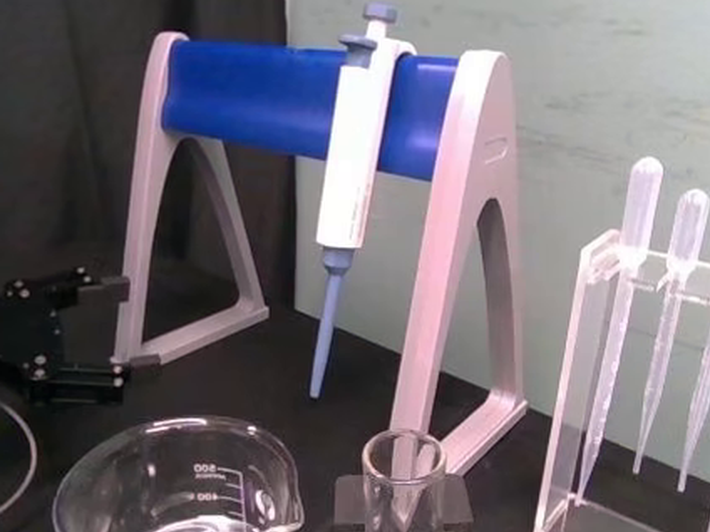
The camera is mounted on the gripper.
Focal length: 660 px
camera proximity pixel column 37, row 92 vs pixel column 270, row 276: pixel column 37, row 92
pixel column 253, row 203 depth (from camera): 103 cm
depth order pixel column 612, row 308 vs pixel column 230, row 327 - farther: pixel column 230, row 327
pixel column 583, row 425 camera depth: 38 cm
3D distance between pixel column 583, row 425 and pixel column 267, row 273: 77 cm
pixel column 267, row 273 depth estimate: 110 cm
